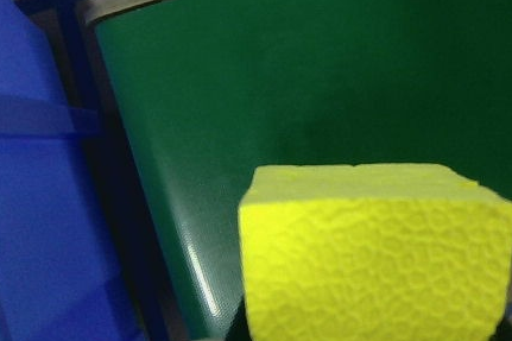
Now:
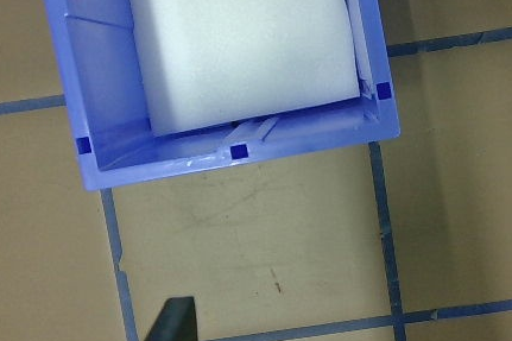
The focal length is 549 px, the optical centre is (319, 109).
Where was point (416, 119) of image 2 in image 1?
out of view
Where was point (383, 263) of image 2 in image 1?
out of view
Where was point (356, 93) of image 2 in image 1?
out of view
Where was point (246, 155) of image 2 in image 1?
out of view
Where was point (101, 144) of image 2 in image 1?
out of view
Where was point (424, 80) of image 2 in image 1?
out of view
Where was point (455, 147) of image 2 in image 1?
out of view
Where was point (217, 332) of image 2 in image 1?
out of view
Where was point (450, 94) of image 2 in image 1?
out of view
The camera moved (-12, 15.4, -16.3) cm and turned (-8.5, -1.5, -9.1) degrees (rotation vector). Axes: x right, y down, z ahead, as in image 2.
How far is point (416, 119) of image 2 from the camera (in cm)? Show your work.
Same point in image 1: out of view, so can't triangulate
Depth ≈ 48.1 cm
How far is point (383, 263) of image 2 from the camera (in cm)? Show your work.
Same point in image 1: out of view, so can't triangulate
Depth ≈ 49.4 cm
